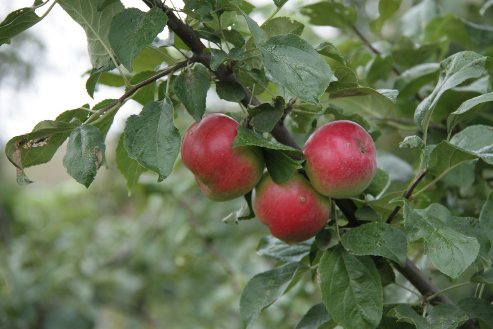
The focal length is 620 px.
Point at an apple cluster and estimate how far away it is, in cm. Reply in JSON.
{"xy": [288, 198], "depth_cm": 54.6}
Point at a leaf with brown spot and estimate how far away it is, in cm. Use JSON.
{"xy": [84, 154], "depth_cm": 48.2}
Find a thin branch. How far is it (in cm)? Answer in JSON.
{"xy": [138, 87], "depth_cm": 53.0}
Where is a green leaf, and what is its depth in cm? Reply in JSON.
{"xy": [153, 138], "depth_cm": 48.7}
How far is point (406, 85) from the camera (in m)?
0.716
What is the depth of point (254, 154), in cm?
54.1
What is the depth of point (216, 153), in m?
0.532
